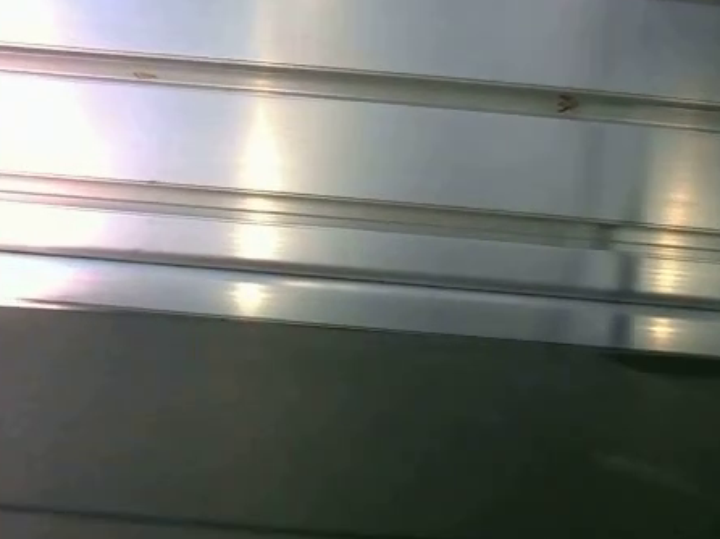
[request] What's the length of the vector from the point at 373,71 to the point at 386,283? Report lengths in centimeters. Round it.
[reply] 7 cm
[request] Has the point at 478,242 got more than 39 cm of space between it and the camera? (yes/no)
[reply] no
[request] Please tell me the depth of the point at 112,167 as seen from the camera. Report lengths in centimeters. Round it.
[reply] 21 cm
[request] How far does the point at 386,283 lie from the point of view of this shot? Report lengths in centimeters. Round it.
[reply] 22 cm
[request] The point at 677,279 is how far from the camera? Report lengths in centimeters. Round it.
[reply] 21 cm
[request] what depth is the point at 186,100 at
Report lengths in centimeters. Round it.
[reply] 21 cm
